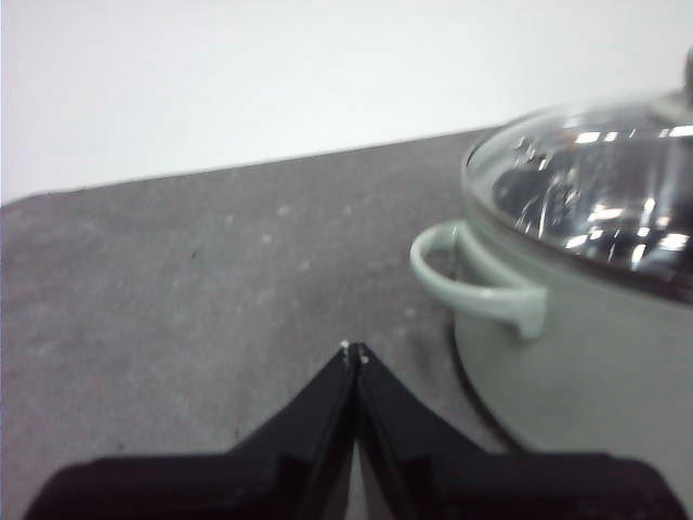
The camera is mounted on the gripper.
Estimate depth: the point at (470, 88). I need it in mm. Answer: 763 mm.
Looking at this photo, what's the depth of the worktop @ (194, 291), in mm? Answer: The depth is 460 mm.
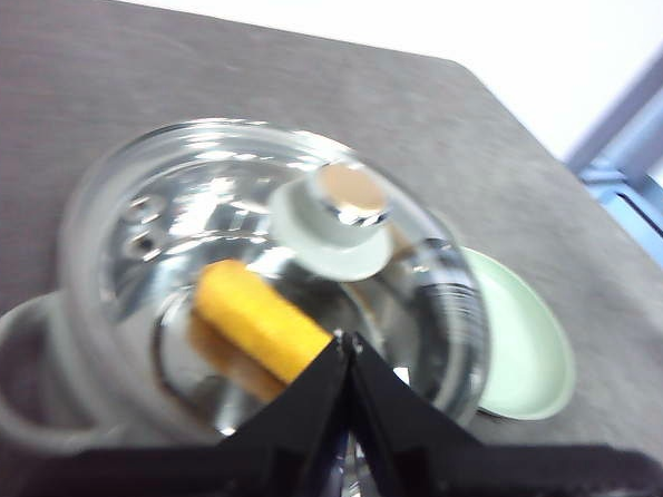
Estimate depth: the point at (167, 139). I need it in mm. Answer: 309 mm.
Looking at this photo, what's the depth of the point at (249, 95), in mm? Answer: The depth is 653 mm.
